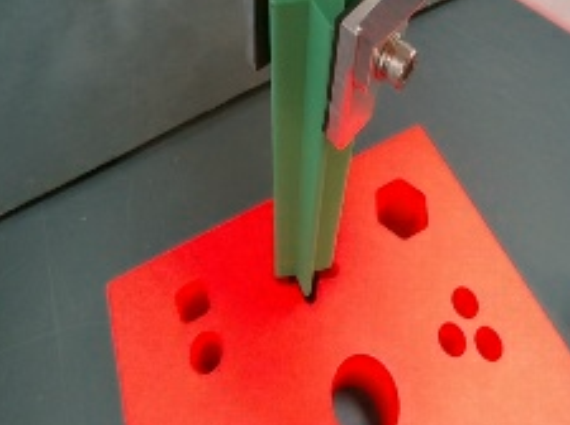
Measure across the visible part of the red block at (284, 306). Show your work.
Physical span ≈ 25.3 cm
Edges: (110, 306), (538, 306)
Span in pixels = 538 - 110 = 428 px
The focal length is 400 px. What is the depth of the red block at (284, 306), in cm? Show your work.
Distance from the camera = focal length * physical span / span in pixels = 400 * 25.3 / 428 = 23.6 cm
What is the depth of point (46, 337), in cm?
27.9
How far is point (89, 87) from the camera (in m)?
0.330
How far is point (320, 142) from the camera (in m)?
0.149
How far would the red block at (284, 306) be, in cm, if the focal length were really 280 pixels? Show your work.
Distance from the camera = focal length * physical span / span in pixels = 280 * 25.3 / 428 = 16.6 cm
